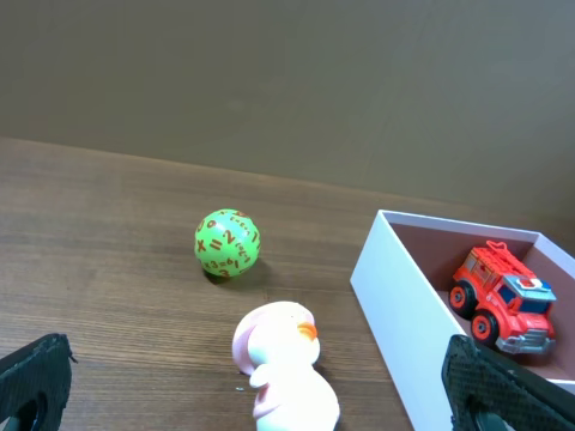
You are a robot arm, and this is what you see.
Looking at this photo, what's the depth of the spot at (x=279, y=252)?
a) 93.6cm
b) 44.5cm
b
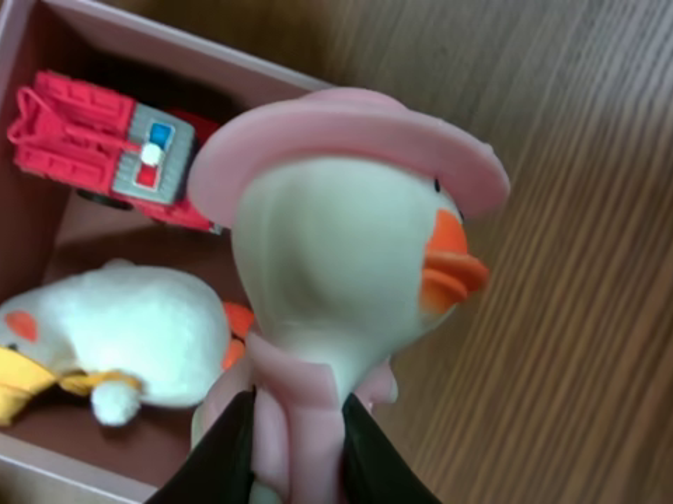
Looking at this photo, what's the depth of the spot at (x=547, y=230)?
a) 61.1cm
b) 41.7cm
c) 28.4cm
c
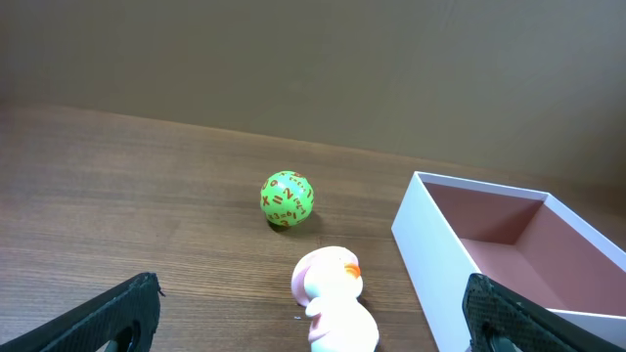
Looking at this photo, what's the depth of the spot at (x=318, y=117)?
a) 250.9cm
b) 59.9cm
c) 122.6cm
b
